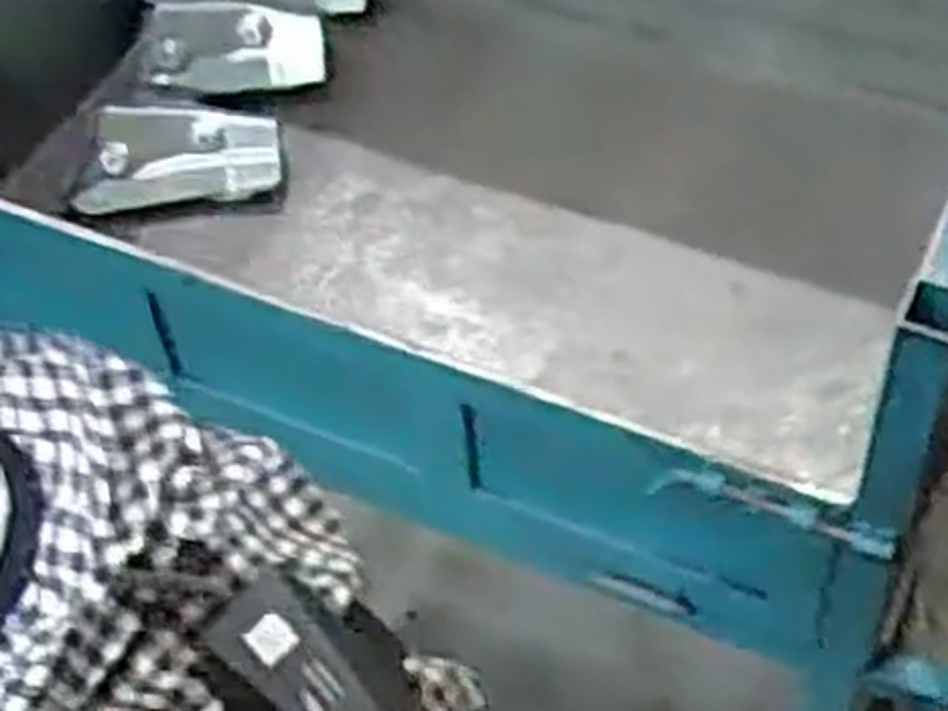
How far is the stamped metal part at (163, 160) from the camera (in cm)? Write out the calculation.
Edges: (69, 196), (284, 174)
True size ≈ 21.7 cm
Size in the image = √((284 − 69)² + (196 − 174)²) = 216 px
Focal length ≈ 1440 px
Depth = focal length × true size / size in the image = 1440 × 21.7 / 216 = 144.7 cm
